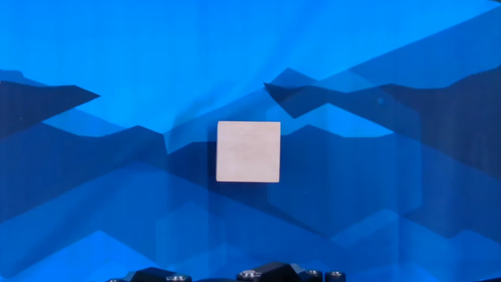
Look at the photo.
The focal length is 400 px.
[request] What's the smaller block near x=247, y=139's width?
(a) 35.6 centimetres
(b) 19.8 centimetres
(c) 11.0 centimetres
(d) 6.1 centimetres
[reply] (d) 6.1 centimetres
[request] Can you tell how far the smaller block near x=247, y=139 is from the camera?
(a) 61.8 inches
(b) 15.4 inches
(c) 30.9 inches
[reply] (b) 15.4 inches
